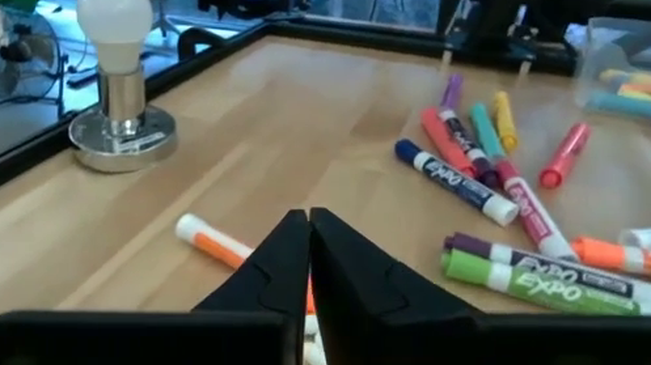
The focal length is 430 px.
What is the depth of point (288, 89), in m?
0.584
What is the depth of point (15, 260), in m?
0.300
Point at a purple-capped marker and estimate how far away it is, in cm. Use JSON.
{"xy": [451, 98], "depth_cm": 55.0}
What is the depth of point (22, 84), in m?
2.619
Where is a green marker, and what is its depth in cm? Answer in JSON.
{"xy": [544, 289], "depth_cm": 25.9}
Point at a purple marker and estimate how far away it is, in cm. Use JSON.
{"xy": [646, 292], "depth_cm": 25.3}
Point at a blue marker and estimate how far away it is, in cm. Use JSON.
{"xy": [473, 192], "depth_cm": 34.8}
